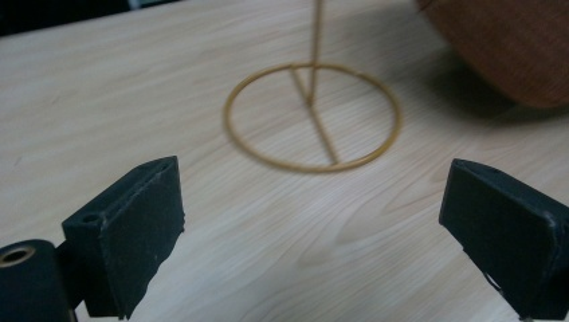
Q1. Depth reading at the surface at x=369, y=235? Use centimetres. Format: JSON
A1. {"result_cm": 18.2}

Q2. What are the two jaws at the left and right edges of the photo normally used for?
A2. They are used to grip and hold objects.

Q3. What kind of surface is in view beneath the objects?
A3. It is a pale, light-coloured surface with a wood-grain look.

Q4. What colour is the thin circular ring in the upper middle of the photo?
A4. Gold or yellowish-brown

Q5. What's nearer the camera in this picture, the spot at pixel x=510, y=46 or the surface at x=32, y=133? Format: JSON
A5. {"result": "spot at pixel x=510, y=46"}

